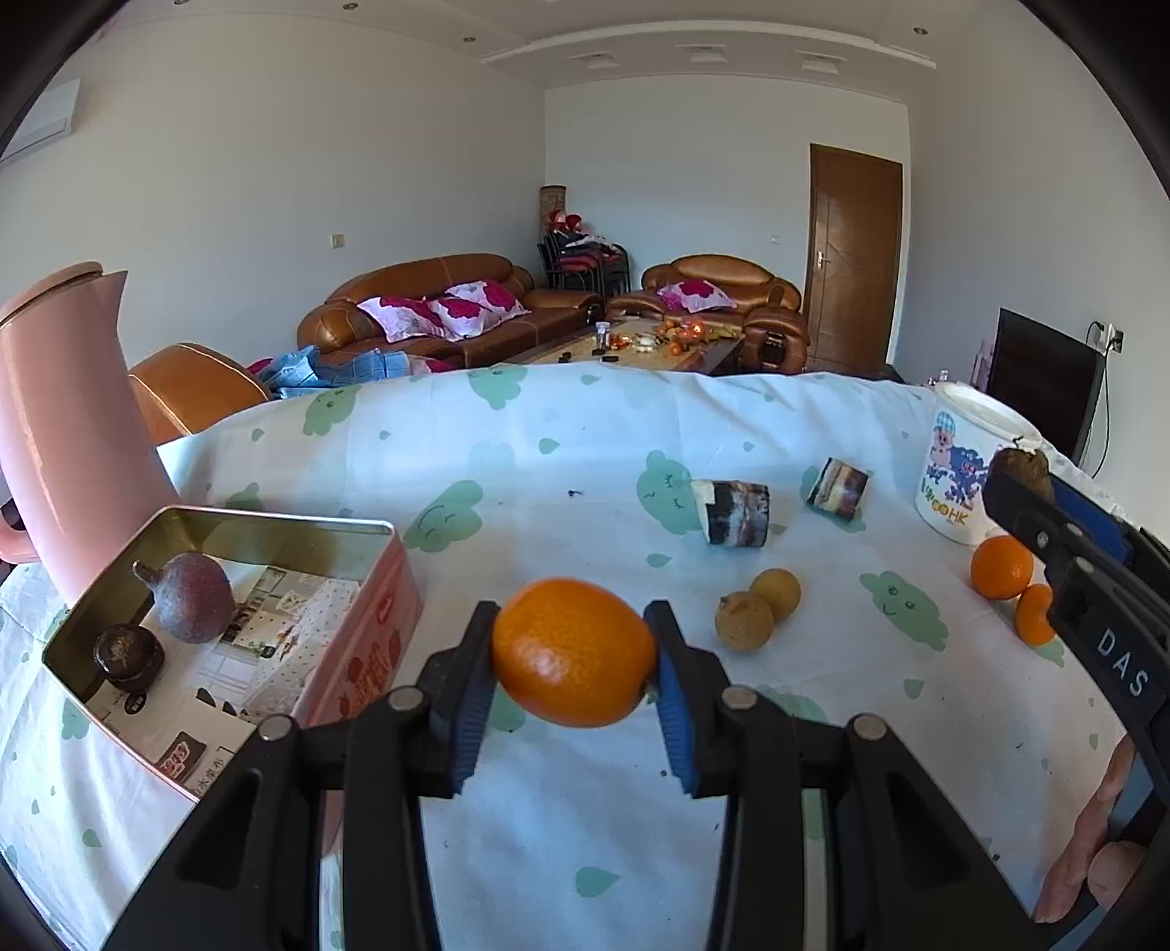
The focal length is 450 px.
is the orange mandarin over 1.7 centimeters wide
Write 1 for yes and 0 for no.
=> 1
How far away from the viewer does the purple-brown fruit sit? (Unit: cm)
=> 16.0 centimeters.
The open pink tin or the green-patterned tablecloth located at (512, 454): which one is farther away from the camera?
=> The green-patterned tablecloth.
